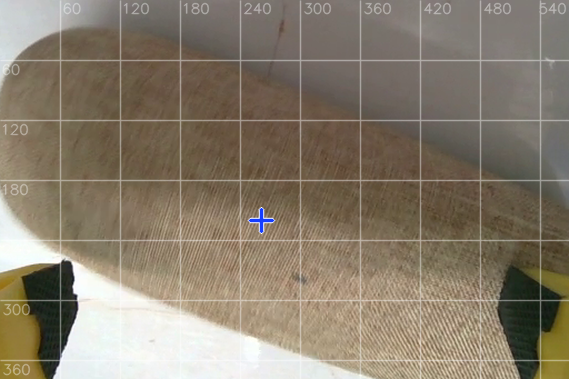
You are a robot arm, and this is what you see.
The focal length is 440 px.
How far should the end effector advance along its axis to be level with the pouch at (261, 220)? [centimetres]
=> Roughly 0.9 centimetres
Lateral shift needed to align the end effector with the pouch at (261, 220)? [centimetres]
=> Left by 0.6 centimetres
